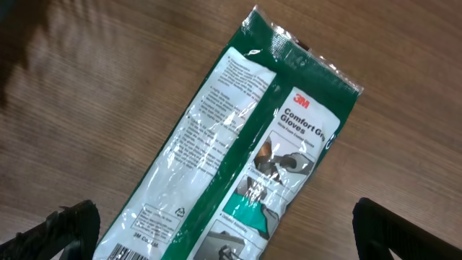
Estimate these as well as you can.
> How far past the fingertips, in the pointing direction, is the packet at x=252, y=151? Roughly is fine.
approx. 12 centimetres
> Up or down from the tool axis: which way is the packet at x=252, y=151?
down
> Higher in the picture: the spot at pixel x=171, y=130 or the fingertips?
the spot at pixel x=171, y=130
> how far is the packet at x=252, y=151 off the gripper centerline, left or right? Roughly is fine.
right by 2 centimetres
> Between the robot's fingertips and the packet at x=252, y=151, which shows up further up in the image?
the packet at x=252, y=151
